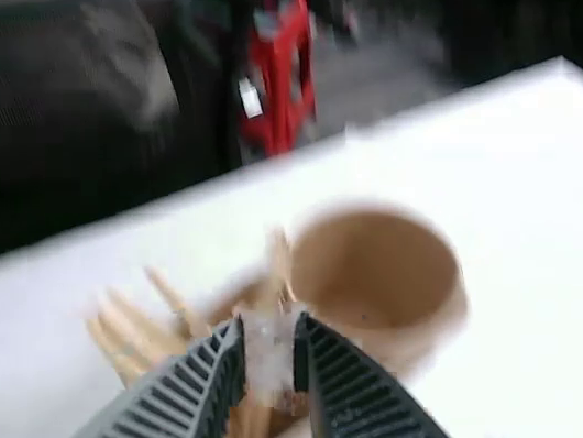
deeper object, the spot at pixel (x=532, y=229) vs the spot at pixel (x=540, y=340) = the spot at pixel (x=532, y=229)
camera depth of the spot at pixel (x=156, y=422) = 8.8 cm
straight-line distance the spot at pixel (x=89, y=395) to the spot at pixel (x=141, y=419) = 30.3 cm
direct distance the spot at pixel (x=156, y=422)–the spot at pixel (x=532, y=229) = 44.9 cm
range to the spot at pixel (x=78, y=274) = 42.4 cm
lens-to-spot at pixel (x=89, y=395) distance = 35.3 cm
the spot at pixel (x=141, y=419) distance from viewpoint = 8.9 cm
